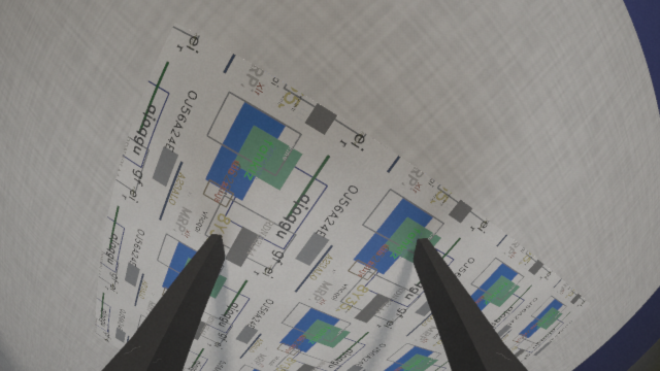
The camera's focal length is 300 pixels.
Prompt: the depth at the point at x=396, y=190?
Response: around 11.3 cm

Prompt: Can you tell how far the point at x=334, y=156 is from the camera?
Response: around 10.7 cm

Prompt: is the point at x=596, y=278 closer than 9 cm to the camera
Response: no

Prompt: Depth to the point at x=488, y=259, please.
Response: around 12.9 cm

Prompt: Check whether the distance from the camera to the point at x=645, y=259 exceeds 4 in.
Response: yes

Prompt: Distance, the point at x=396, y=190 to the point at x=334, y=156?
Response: around 2.7 cm

